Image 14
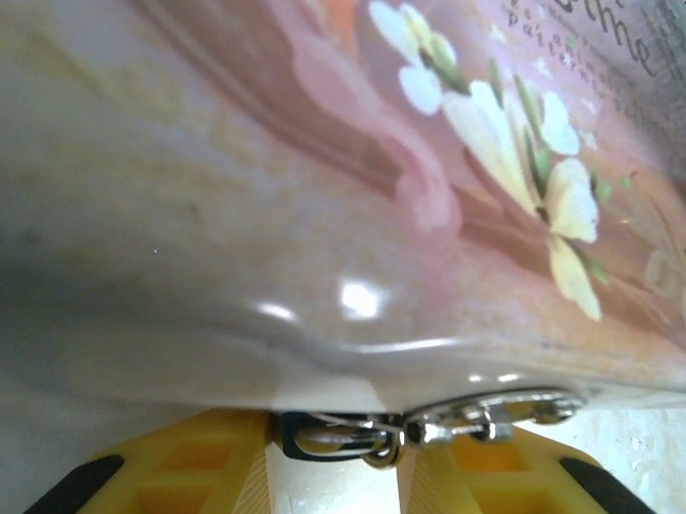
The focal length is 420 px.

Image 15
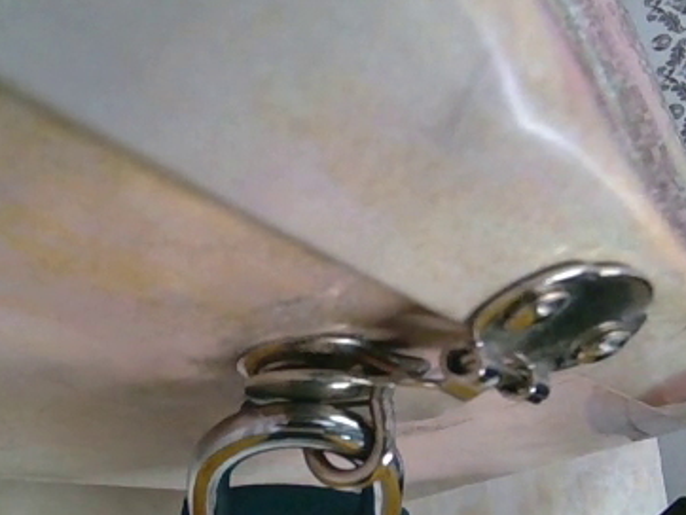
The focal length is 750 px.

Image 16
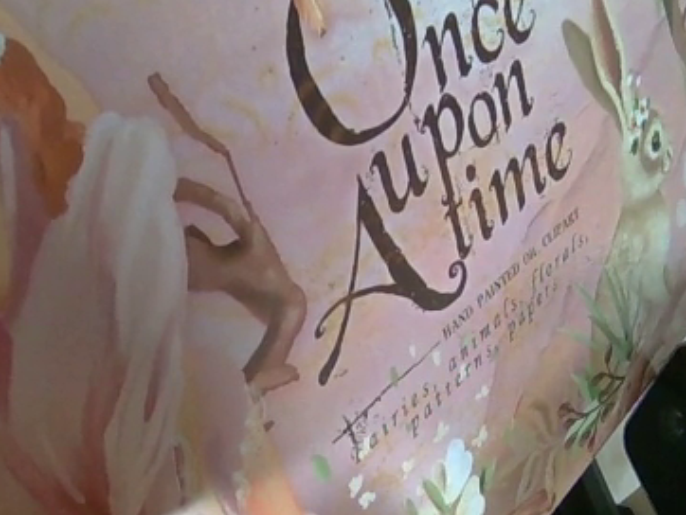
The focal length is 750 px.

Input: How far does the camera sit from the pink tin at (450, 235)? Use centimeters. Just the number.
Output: 12.7
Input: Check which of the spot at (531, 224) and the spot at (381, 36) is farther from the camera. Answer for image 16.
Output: spot at (531, 224)
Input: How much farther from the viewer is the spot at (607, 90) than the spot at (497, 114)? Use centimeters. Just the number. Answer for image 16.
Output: 2.6
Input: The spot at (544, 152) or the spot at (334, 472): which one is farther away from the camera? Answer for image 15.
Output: spot at (334, 472)
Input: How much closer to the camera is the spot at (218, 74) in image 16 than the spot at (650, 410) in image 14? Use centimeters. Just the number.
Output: 13.9
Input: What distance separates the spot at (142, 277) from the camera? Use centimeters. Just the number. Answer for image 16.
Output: 8.7
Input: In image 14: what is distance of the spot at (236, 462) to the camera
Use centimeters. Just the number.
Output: 6.3
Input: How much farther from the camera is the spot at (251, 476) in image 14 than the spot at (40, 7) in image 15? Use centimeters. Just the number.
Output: 2.5
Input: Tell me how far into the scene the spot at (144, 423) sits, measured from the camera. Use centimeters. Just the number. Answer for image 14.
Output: 9.1
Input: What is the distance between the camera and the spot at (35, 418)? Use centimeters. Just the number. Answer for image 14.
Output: 8.0
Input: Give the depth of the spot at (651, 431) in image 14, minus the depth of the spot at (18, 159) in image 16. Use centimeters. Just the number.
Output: 14.9
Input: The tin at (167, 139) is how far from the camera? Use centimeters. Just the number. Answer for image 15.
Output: 4.4
